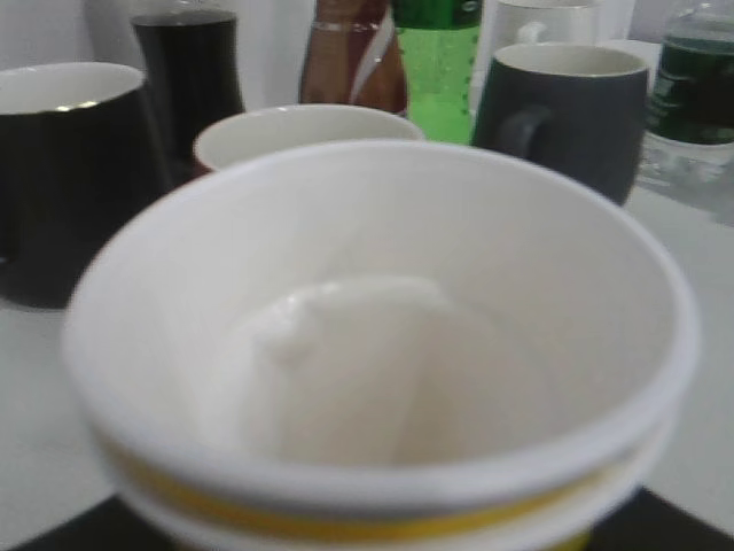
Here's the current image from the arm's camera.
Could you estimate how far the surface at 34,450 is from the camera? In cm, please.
17.6cm
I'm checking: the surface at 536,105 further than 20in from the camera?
no
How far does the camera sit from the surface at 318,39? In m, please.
0.263m
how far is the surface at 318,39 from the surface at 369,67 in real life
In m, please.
0.028m
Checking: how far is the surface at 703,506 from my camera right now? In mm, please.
158mm
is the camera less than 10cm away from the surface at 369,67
no
